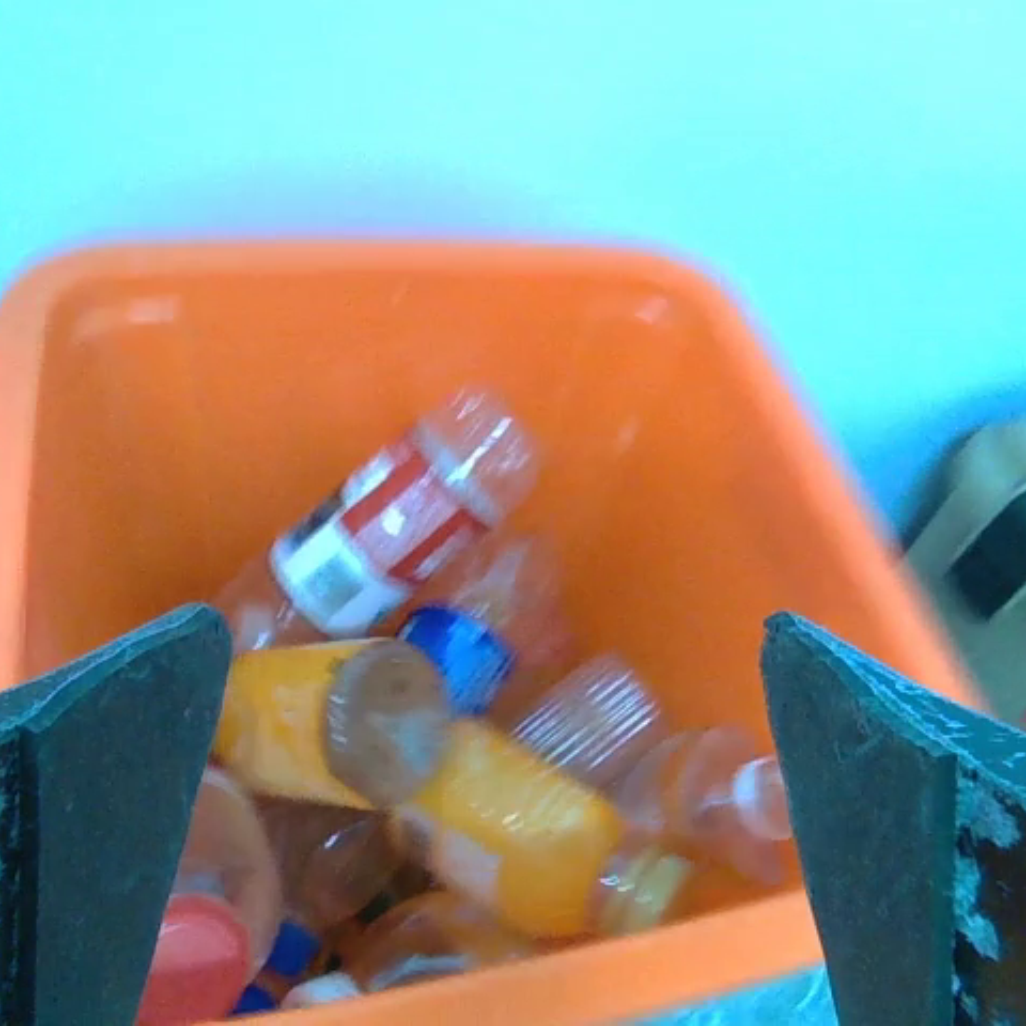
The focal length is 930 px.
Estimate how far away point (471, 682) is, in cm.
43.1
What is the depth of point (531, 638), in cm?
46.9
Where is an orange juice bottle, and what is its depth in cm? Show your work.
Pixel: (516, 834)
Edge pixels: (496, 916), (581, 785)
Size in pixels = √((581 − 496)² + (916 − 785)²) = 156 px
True size ≈ 5.7 cm
Distance from the camera = focal length × true size / size in pixels = 930 × 5.7 / 156 = 34.0 cm
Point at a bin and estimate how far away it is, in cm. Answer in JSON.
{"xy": [208, 368], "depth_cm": 39.2}
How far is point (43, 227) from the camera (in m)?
0.394
